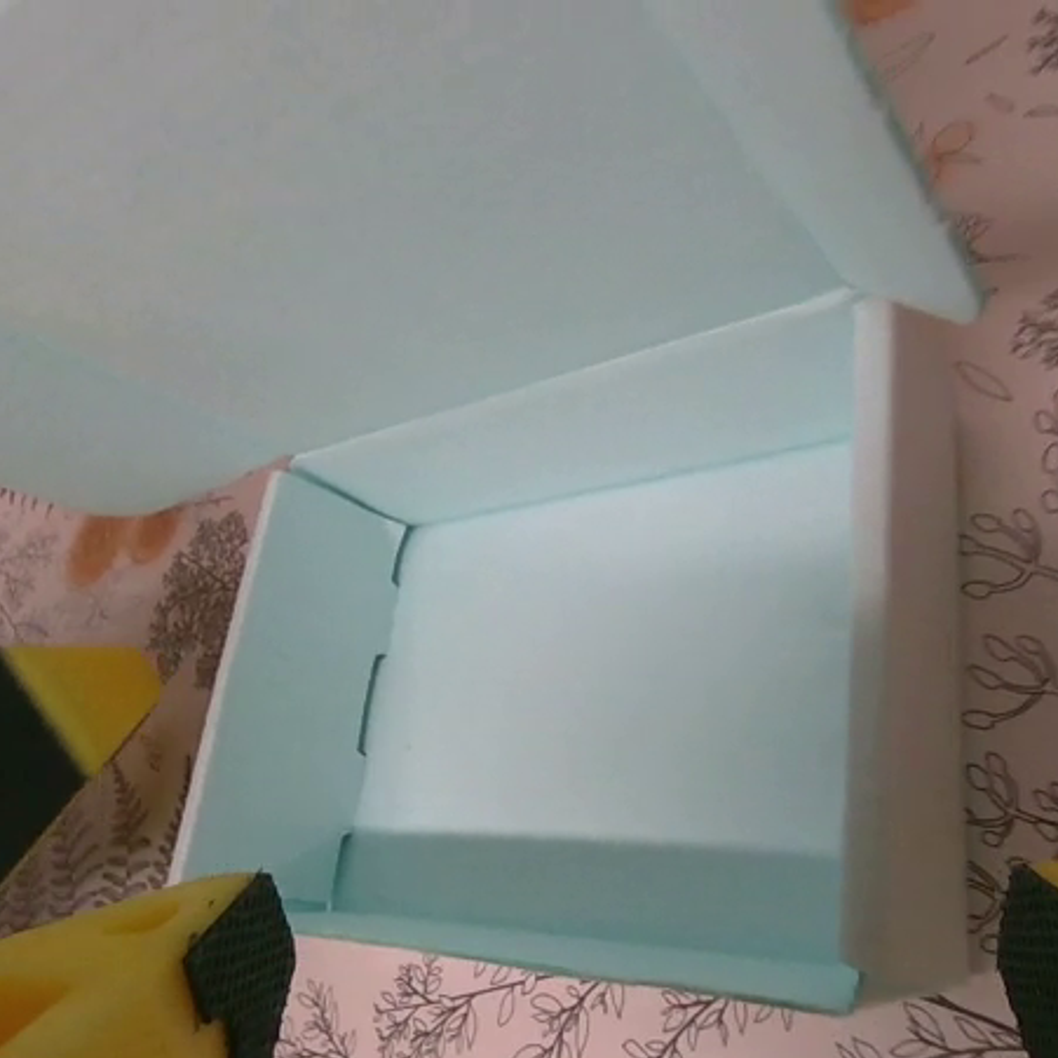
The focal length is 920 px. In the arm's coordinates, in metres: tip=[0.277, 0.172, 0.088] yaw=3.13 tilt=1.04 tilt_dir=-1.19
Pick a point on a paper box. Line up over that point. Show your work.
Paper box: at (585, 686)
Where the gripper would land: (887, 952)
Offset right in the picture: about -0.056 m
Offset up in the picture: about 0.055 m
Picture right, in the arm's axes = (cos(yaw), sin(yaw)) = (cos(3.13), sin(3.13)) = (-1.000, 0.012)
Picture up, in the arm's axes = (-sin(yaw), cos(yaw)) = (-0.012, -1.000)
Move = offset right * picture right + offset up * picture up = -0.056 * (-1.000, 0.012) + 0.055 * (-0.012, -1.000) = (0.055, -0.056) m
Target = tip + move = (0.277, 0.172) + (0.055, -0.056) = (0.332, 0.116) m
Distance to move = sqrt(0.055^2 + (-0.056)^2) = 0.078 m
Lined up before the move (within 0.02 m)? 0.078 >= 0.02, so no
